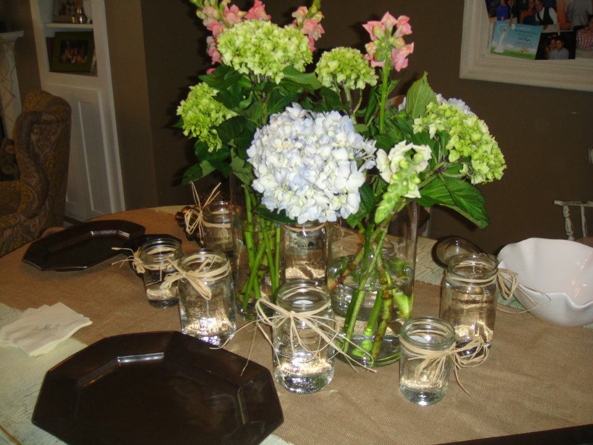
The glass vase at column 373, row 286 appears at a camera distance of 1.12 m.
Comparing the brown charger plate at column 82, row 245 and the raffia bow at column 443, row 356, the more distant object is the brown charger plate.
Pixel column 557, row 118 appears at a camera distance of 2.21 m.
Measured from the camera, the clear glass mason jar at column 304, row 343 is 1.10 m away.
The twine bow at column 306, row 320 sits 1.06 m from the camera.
